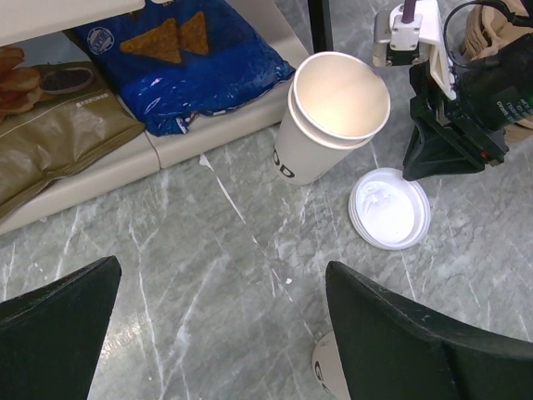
Identify whether the white lid at (389,206) is left or right of the gripper in the image.
[A] left
[B] right
B
What distance is the cup at (338,99) from the robot's fingertips?
[A] 18.6 inches
[B] 35.8 inches
[C] 9.7 inches
[D] 5.1 inches
C
